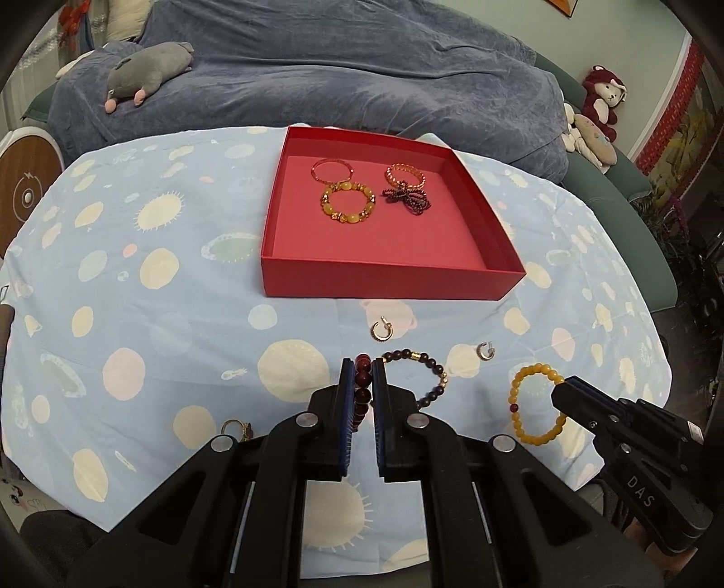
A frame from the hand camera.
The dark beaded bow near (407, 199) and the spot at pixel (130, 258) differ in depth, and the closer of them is the spot at pixel (130, 258).
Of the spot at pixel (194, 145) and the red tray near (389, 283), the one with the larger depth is the spot at pixel (194, 145).
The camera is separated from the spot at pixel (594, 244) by 44.2 centimeters.
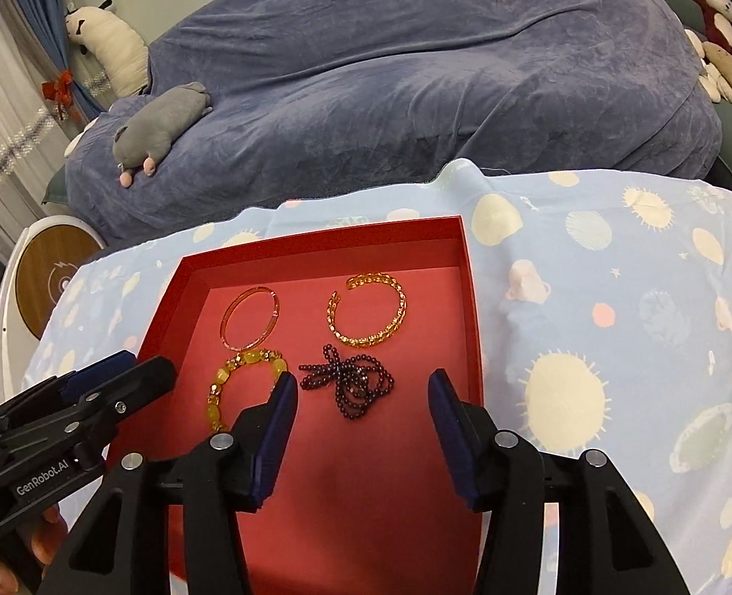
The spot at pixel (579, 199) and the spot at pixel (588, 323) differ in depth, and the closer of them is the spot at pixel (588, 323).
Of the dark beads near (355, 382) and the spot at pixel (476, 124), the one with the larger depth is the spot at pixel (476, 124).
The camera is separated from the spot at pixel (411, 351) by 20.3 centimeters.
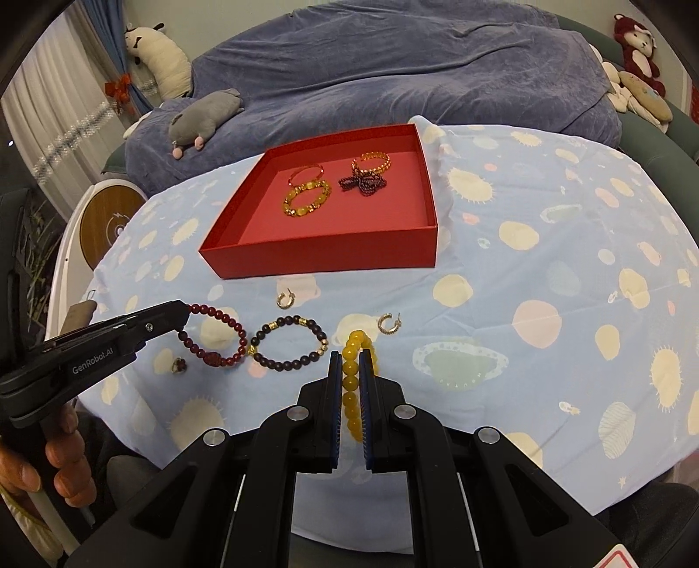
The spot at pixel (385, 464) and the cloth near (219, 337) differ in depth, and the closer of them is the spot at pixel (385, 464).
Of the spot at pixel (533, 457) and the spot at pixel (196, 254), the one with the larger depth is the spot at pixel (196, 254).
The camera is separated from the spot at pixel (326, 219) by 31.4 centimeters.
